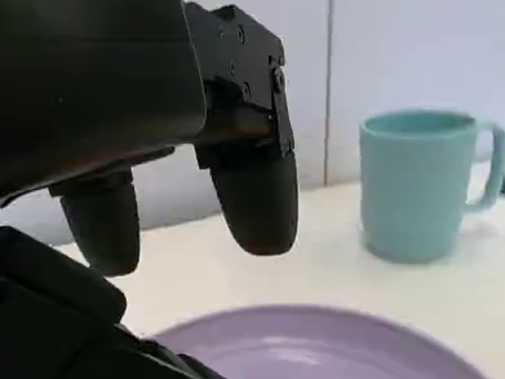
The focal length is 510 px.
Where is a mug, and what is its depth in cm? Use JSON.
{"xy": [417, 151], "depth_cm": 32.6}
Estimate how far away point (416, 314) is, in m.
0.33
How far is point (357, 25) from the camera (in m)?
0.44
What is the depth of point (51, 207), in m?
0.47
